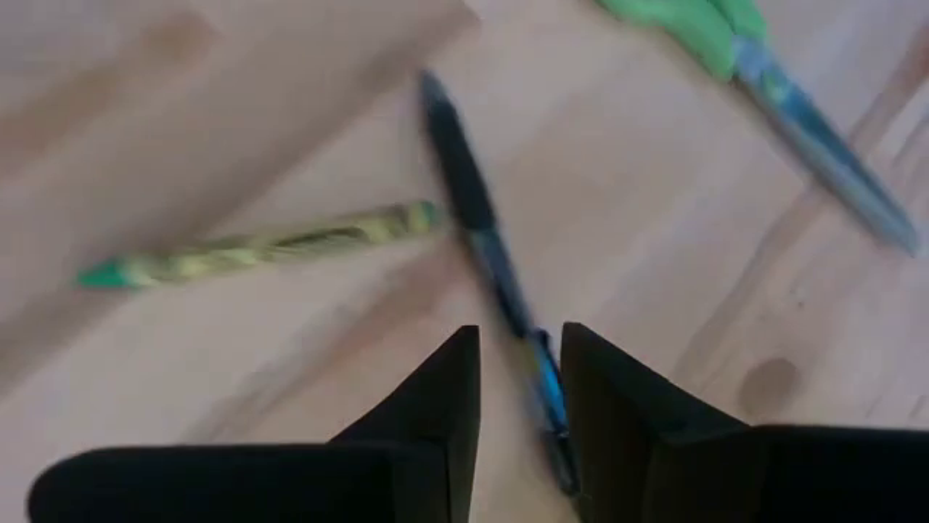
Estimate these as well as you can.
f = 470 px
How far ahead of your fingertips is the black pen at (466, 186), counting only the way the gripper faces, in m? approximately 0.046 m
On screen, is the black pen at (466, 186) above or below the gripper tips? above
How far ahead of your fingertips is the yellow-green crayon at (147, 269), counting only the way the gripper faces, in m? approximately 0.015 m
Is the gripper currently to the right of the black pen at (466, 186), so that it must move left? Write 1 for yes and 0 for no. 1
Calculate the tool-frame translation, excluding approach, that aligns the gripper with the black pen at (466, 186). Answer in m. 0.013 m left, 0.027 m up
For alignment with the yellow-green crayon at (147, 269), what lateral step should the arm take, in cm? 9.4 cm left
